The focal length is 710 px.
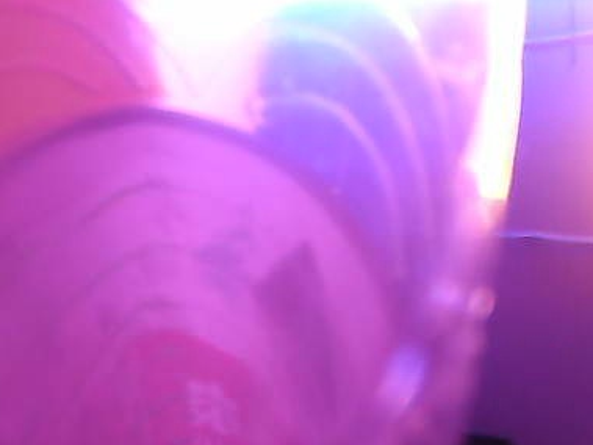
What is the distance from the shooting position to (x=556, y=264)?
1.660 meters

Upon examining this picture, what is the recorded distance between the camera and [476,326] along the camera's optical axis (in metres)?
1.708

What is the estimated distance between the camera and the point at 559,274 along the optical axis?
65.41 inches

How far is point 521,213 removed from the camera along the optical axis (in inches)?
65.42

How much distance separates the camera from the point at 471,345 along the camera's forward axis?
5.625 feet

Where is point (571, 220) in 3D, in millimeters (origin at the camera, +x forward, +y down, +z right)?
(1641, -8, 604)

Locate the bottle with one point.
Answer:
(194, 390)

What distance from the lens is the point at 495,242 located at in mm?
1682

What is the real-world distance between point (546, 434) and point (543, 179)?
22.60 inches

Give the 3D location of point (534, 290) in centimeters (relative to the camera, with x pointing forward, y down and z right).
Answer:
(167.7, 15.0, 53.1)

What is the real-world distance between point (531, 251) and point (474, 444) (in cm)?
43.8

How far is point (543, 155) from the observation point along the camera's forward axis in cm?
163.5

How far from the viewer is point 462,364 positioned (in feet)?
5.625
